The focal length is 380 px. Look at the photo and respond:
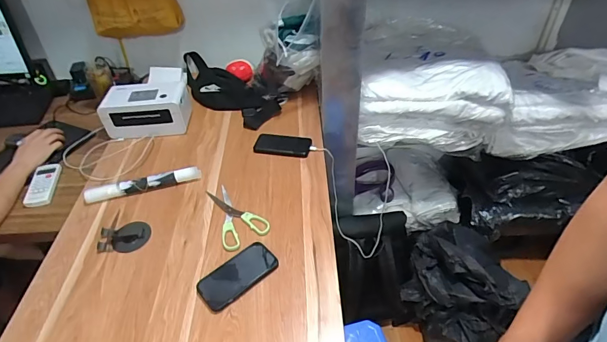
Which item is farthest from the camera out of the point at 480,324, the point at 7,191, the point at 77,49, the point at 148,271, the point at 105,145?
the point at 77,49

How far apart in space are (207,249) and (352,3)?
62.8cm

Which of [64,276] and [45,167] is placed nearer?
[64,276]

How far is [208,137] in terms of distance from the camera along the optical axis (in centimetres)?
103.9

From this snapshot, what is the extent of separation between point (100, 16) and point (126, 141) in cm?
41.7

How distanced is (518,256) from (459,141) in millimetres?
695

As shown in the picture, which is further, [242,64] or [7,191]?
[242,64]

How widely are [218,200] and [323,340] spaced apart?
396 millimetres

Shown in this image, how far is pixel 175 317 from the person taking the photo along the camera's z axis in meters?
0.674

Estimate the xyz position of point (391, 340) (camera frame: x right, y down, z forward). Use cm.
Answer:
(30.5, 58.8, 131.7)

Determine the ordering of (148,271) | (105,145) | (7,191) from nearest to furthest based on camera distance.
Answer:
(148,271), (7,191), (105,145)

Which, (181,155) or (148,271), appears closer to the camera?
(148,271)

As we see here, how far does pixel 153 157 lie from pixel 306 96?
0.476 metres

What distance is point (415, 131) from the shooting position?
1.093 m

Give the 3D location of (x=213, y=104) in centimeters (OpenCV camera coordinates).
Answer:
(-27.5, -20.4, 116.3)

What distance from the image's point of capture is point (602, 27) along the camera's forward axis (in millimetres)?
1214

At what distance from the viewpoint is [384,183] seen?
1443 mm

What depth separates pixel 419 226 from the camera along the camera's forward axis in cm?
142.0

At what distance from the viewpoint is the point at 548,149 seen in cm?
116.2

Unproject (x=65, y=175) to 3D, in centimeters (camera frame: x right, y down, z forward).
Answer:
(-61.6, 1.1, 97.9)

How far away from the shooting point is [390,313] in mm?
1308

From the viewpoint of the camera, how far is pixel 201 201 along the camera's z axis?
2.887 ft

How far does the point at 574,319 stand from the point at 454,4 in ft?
3.446
